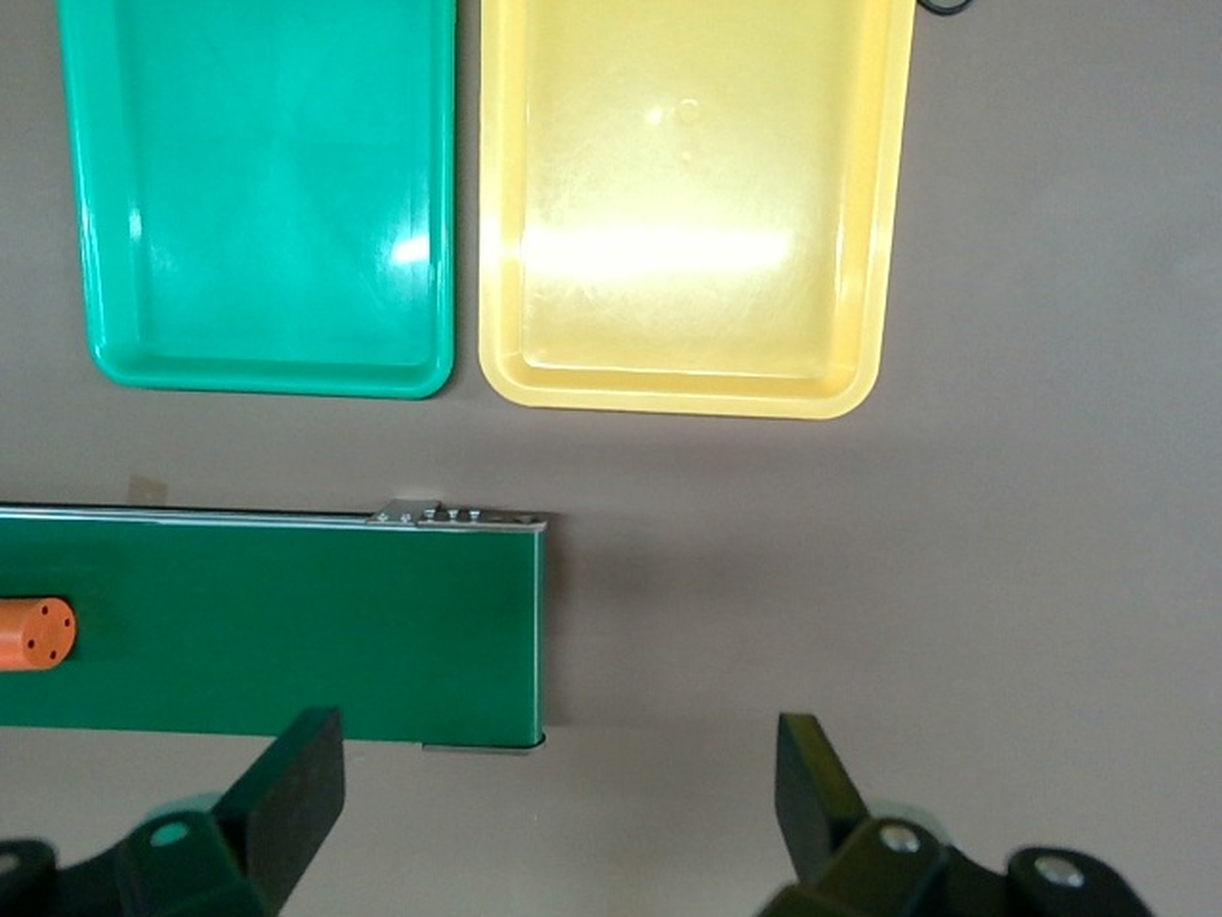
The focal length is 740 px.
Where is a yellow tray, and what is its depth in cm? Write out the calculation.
Pixel: (690, 163)
Opposite edges: (482, 209), (892, 209)
Size in the image = 892 - 482 = 410 px
Actual size ≈ 26.4 cm
Depth = focal length × actual size / size in the image = 740 × 26.4 / 410 = 47.6 cm
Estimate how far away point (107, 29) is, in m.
0.49
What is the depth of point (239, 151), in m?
0.50
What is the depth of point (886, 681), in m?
0.55
